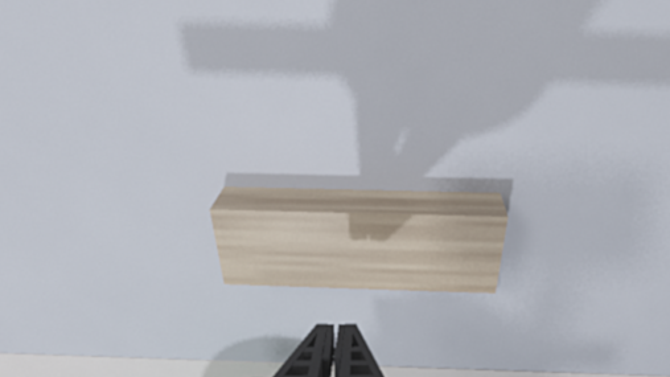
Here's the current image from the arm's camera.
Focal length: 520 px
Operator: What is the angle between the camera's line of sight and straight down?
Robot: 28°
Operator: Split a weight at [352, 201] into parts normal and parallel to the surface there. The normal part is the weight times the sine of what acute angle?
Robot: 0°
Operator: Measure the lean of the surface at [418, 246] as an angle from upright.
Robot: 90°
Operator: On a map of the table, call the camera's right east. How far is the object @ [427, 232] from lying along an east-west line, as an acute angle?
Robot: 2°
